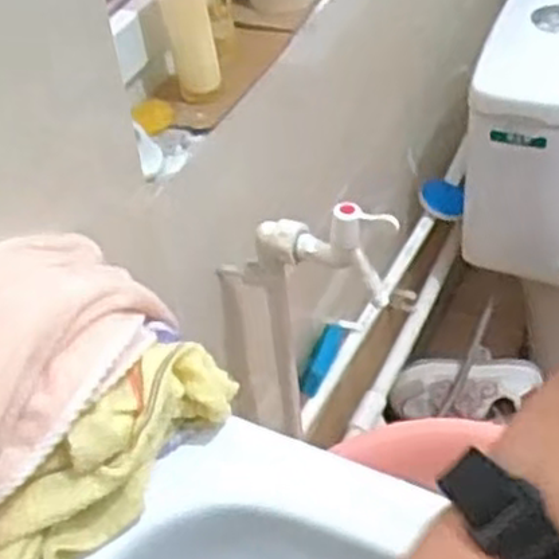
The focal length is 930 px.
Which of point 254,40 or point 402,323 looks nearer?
point 254,40

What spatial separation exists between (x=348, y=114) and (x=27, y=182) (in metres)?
0.659

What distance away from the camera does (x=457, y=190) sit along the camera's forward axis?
4.785 ft

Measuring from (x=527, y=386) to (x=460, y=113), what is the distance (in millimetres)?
489

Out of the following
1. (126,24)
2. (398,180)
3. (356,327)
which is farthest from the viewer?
(398,180)

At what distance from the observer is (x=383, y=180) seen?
1.587 metres

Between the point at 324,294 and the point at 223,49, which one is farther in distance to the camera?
the point at 324,294

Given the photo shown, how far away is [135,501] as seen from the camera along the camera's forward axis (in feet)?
1.884

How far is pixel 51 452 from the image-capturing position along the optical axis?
1.774 ft

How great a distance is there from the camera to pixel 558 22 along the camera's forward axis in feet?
4.187

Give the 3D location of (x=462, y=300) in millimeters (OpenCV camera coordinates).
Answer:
(314, 35, 1587)

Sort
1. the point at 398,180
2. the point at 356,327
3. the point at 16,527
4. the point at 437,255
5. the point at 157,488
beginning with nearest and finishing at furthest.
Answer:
the point at 16,527
the point at 157,488
the point at 356,327
the point at 437,255
the point at 398,180

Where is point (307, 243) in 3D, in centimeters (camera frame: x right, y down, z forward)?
(2.5, -3.3, 84.6)

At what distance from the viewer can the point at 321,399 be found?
116.7cm

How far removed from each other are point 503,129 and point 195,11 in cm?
52.4

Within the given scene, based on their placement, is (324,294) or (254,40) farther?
(324,294)

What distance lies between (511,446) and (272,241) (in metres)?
0.528

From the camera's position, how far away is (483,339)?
1600 mm

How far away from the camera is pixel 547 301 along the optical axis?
5.226 feet

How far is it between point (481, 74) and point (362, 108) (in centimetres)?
27.8

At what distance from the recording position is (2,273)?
562mm

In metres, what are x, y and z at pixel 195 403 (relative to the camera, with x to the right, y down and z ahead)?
(-0.053, 0.079, 0.595)

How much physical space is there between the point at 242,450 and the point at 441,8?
1097mm
